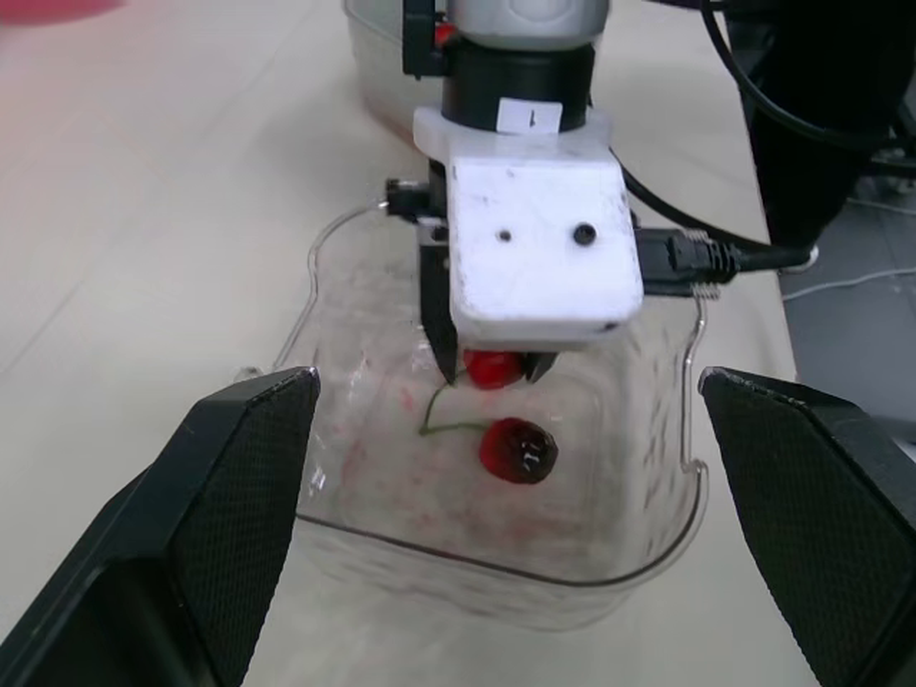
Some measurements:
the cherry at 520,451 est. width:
3.2 cm.
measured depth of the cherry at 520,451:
23.5 cm.
